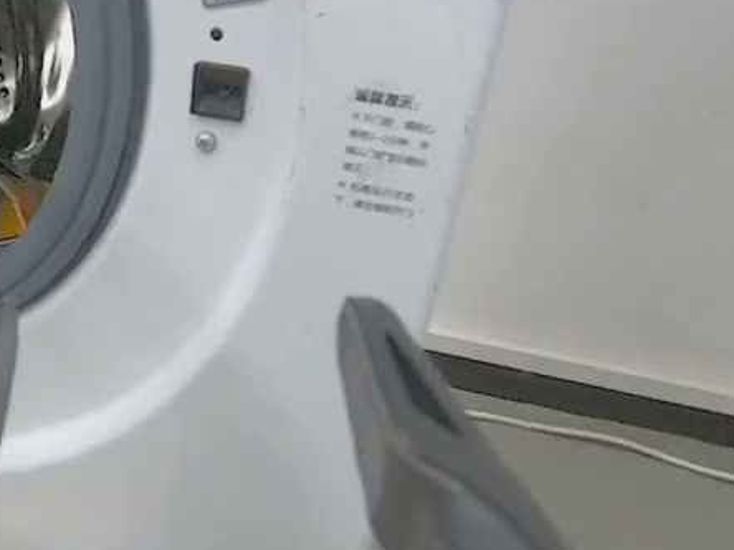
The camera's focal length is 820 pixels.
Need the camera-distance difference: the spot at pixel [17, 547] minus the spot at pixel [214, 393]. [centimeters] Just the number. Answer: 6.9
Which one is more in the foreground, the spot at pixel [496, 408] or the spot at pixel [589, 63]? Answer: spot at pixel [589, 63]
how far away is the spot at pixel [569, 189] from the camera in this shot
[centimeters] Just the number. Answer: 87.3
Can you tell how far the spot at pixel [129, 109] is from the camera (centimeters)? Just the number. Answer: 32.3
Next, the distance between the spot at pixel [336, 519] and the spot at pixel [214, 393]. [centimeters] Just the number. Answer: 8.4
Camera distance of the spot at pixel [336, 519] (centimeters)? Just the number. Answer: 38.7
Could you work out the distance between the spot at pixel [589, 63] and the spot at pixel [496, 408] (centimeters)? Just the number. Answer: 38.4
